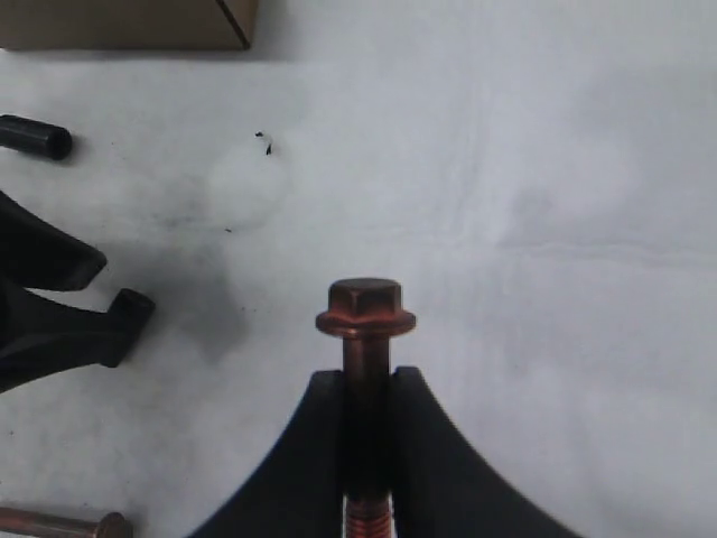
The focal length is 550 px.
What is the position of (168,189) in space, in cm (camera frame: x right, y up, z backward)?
(-9.8, 2.8, -27.7)

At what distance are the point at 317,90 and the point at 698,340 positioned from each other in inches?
7.99

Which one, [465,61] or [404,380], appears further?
[465,61]

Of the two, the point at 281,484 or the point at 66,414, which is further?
the point at 66,414

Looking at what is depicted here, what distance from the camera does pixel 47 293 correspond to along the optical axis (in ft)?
0.893

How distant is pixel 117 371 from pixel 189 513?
0.074 meters

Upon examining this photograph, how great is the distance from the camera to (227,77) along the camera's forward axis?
11.17 inches

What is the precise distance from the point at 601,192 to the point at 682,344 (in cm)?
7.1

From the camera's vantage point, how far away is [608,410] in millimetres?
228

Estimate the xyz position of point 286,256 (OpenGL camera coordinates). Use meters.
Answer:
(-0.037, -0.005, -0.262)

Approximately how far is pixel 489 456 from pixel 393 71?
182mm

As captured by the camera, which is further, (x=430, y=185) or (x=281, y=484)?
(x=430, y=185)

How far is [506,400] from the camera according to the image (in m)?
0.235

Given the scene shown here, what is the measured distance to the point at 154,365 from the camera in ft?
0.859

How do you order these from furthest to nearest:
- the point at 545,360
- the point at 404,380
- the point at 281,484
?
the point at 545,360
the point at 404,380
the point at 281,484

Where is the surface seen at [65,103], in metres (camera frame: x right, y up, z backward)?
(-0.158, 0.075, -0.295)

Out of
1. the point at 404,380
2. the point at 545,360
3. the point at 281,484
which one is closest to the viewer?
the point at 281,484

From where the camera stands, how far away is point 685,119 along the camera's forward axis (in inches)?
9.52

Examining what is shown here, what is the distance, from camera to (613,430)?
22.6 cm

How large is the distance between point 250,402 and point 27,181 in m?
0.167

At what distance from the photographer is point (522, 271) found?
24.3cm

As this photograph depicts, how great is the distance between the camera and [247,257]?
0.867ft
